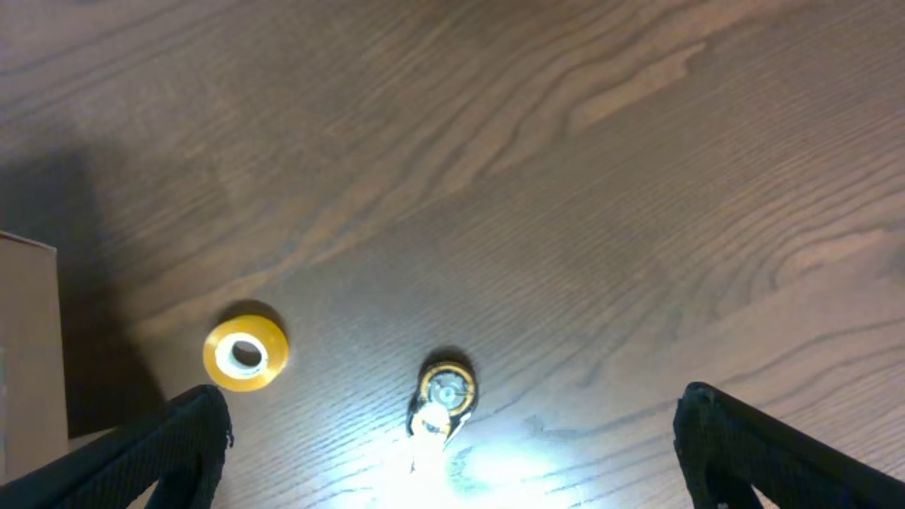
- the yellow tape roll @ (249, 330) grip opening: 6cm.
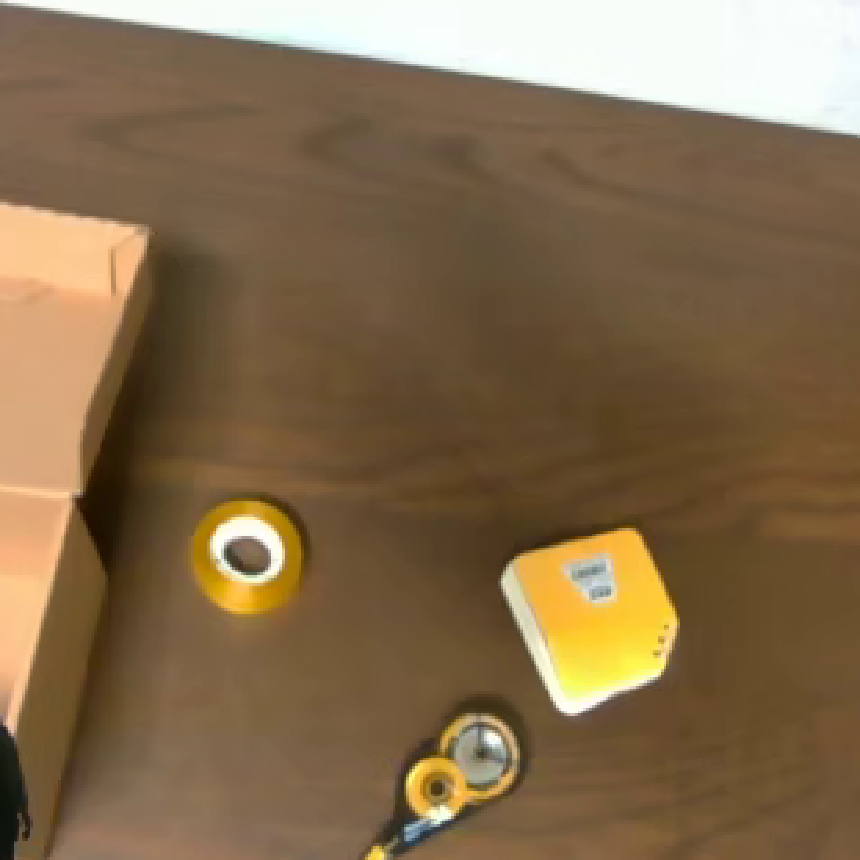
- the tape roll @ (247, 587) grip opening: 5cm.
